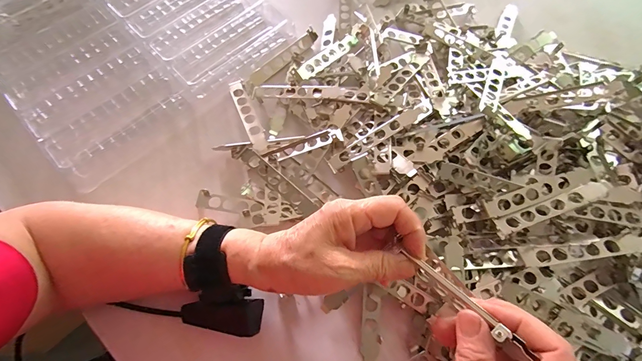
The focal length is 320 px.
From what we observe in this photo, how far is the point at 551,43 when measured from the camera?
427 millimetres

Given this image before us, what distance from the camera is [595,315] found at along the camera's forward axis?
303 mm

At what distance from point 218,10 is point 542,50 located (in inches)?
17.89

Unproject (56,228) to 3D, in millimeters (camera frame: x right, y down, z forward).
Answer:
(-222, 40, 270)

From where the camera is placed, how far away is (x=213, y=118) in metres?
0.41

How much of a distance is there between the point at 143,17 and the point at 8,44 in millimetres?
167

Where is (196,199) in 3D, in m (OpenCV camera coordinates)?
(-0.138, 0.022, 0.358)

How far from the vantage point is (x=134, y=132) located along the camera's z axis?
1.330 ft

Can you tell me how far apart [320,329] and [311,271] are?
114 mm

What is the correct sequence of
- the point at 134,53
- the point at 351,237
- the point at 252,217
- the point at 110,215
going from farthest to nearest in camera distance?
the point at 134,53
the point at 252,217
the point at 110,215
the point at 351,237

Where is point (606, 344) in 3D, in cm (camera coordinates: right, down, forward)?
(25.4, 14.6, 28.6)

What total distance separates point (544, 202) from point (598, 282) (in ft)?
0.31

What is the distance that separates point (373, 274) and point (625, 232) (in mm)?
254

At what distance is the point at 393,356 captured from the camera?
1.021 feet

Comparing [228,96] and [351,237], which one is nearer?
[351,237]

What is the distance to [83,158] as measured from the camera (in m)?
0.39

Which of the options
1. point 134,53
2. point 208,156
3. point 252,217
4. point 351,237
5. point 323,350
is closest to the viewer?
point 351,237

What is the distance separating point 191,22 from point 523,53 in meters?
0.46

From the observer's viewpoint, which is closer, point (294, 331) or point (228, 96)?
point (294, 331)

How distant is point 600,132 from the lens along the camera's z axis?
1.152ft

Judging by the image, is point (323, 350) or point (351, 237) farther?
point (323, 350)

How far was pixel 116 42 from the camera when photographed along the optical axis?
453 millimetres

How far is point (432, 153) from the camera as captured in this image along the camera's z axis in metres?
0.35
